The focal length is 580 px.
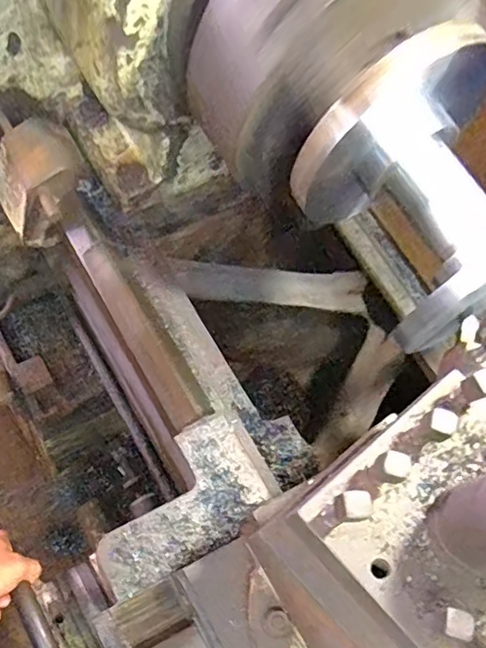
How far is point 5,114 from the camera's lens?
730mm

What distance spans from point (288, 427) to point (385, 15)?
365 mm

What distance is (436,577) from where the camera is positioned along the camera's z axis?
12.37 inches

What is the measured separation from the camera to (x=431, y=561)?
0.317m

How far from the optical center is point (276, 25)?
1.521ft

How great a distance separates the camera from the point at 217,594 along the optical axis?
0.453 metres

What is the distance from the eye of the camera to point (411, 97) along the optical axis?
1.576ft

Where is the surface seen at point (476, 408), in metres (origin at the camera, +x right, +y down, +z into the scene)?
(0.135, 0.056, 0.372)

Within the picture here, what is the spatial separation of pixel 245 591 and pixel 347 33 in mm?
427

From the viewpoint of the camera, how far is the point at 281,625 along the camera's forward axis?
429 mm

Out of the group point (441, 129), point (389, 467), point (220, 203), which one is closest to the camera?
point (389, 467)

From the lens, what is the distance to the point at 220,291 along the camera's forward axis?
0.825 metres

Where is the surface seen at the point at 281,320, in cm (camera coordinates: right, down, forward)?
(5.0, 0.6, 90.2)

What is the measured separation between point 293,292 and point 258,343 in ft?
0.475

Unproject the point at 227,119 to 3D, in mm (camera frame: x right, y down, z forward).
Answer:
(-19, -154, 507)

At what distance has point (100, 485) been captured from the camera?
133.3cm

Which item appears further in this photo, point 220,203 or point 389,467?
point 220,203

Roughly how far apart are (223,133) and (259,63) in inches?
2.47

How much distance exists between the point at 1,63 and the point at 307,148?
0.400 meters

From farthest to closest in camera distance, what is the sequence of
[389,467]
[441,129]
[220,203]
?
[220,203], [441,129], [389,467]

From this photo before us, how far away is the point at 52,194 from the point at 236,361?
0.435 m
